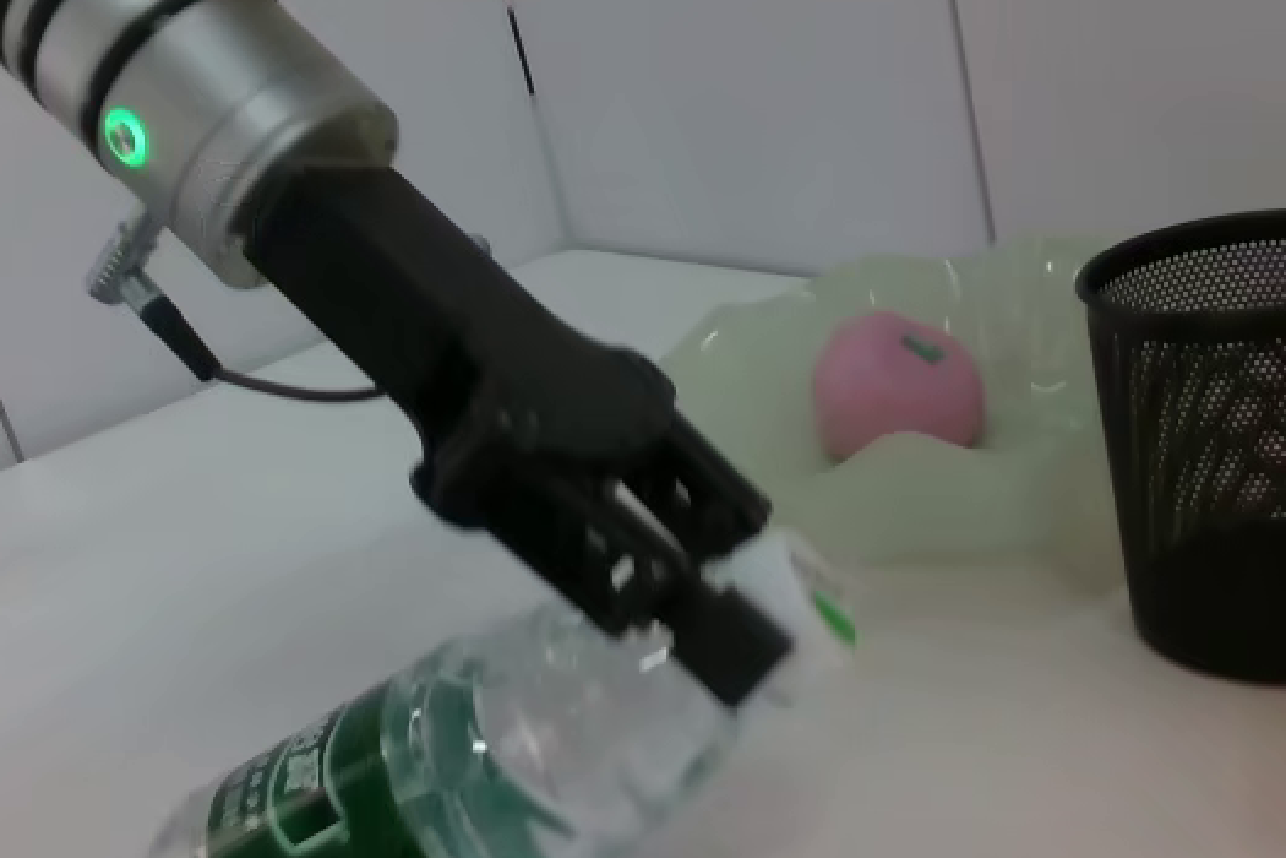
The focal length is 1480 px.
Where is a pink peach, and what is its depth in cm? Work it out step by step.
Location: (897, 388)
Edges: (814, 391), (979, 373)
Apparent size = √((979 − 814)² + (391 − 373)²) = 166 px
Actual size ≈ 6.0 cm
Depth = focal length × actual size / apparent size = 1480 × 6.0 / 166 = 53.5 cm
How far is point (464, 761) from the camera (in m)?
0.313
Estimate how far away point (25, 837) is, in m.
0.478
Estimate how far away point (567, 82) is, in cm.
99.6
